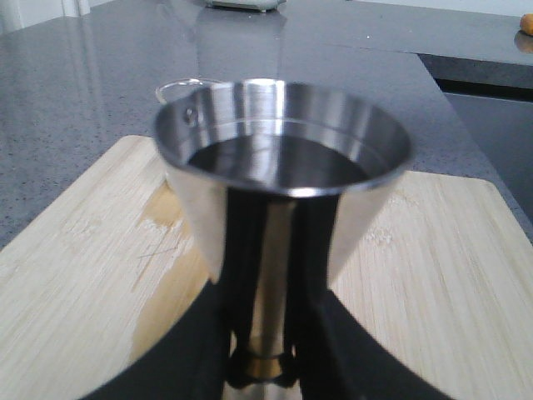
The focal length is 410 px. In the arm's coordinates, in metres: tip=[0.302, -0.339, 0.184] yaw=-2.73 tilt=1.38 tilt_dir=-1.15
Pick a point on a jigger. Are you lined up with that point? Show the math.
Jigger: pixel (283, 159)
Spot straight below the gripper: below the image
Gap right in the image ≈ 0.003 m
Gap up in the image ≈ 0.007 m
Image right, in the arm's axes = (cos(yaw), sin(yaw)) = (cos(-2.73), sin(-2.73)) = (-0.916, -0.400)
Image up, in the arm's axes = (-sin(yaw), cos(yaw)) = (0.400, -0.916)
Move = gap right × image right + gap up × image up = 0.003 × (-0.916, -0.400) + 0.007 × (0.400, -0.916) = (0.000, -0.008) m
Target = tip + move = (0.302, -0.339) + (0.000, -0.008) = (0.302, -0.347) m
Length of the move = √(0.000² + (-0.008)²) = 0.008 m
Lined up (within 0.02 m)? 0.008 < 0.02, so yes
